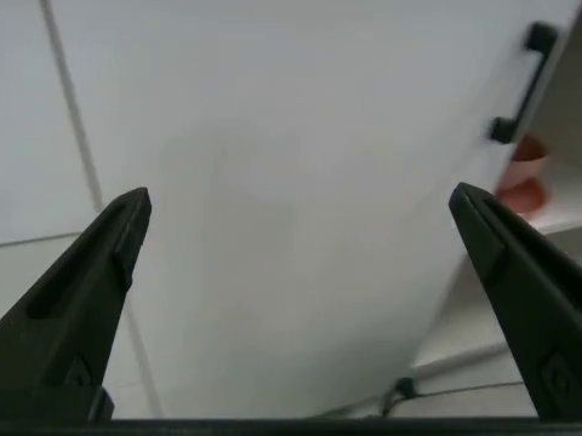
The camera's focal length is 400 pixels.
<question>Does point <317, 359> fall at a range of less than 8 inches from the camera? Return a boolean.</question>
<answer>False</answer>
<question>Does point <240, 355> fall at a range of less than 40 inches from the camera? Return a boolean.</question>
<answer>True</answer>
<question>Does point <212, 175> fall at a range of less than 6.5 inches from the camera? Return a boolean.</question>
<answer>False</answer>
<question>Does point <314, 188> fall at a range of less than 6 inches from the camera? Return a boolean.</question>
<answer>False</answer>
<question>Does point <61, 204> fall at a range of less than 5 inches from the camera? Return a boolean.</question>
<answer>False</answer>
